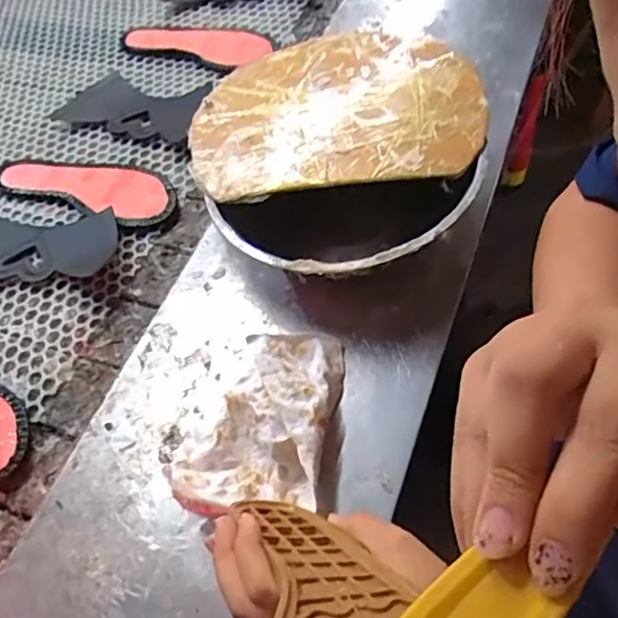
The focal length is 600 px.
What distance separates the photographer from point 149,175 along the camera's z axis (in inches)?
24.31

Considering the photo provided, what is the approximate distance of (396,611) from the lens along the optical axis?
0.858 feet

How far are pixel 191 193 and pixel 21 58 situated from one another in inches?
15.41

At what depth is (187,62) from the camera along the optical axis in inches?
28.73

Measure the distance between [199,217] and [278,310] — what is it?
0.535 ft

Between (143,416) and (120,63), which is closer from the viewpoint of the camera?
(143,416)

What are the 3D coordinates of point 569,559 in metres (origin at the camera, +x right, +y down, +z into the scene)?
(0.069, 0.067, 0.160)

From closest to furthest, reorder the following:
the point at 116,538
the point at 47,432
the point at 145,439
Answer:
1. the point at 116,538
2. the point at 145,439
3. the point at 47,432

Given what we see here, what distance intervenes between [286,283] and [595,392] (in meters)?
0.337

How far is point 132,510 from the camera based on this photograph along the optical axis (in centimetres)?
40.9

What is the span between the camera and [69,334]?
0.529m

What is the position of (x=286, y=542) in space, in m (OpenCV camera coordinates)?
(-0.012, 0.126, 0.324)

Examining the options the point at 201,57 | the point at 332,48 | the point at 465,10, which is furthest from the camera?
the point at 201,57

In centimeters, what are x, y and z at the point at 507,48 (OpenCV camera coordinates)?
(20.4, -26.8, 61.7)

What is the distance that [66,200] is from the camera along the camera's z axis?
622mm

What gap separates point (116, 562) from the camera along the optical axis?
391 millimetres

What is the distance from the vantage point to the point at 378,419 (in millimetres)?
421

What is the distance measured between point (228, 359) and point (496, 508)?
1.051 ft

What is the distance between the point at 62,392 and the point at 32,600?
0.169m

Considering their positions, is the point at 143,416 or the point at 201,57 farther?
the point at 201,57

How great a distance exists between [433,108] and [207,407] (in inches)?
11.60

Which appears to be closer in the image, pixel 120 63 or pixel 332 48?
pixel 332 48

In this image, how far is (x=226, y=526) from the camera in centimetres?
32.4
